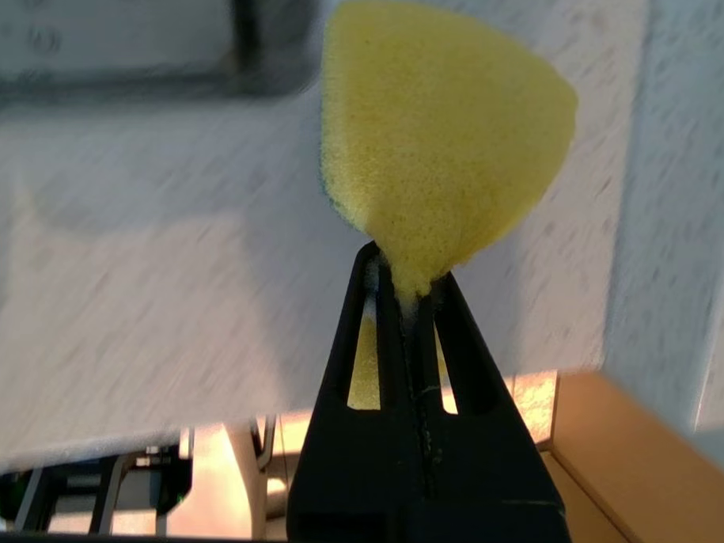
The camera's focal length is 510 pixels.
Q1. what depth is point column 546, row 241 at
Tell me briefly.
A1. About 7.3 in from the camera.

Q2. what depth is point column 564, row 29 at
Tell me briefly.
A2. Approximately 6.3 in.

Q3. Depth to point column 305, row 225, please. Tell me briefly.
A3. Roughly 6.4 in from the viewpoint.

